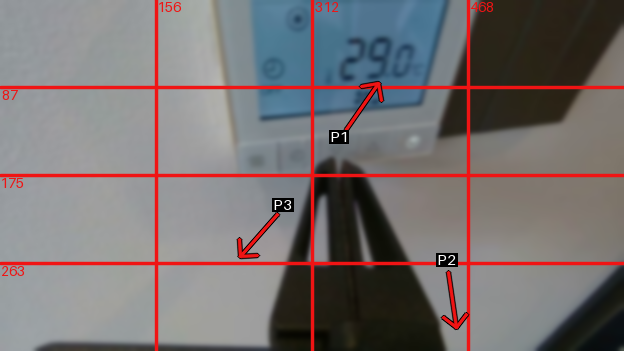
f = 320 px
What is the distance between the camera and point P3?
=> 184mm
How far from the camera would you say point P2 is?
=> 325mm
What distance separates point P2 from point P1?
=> 304mm
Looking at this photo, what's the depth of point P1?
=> 120mm
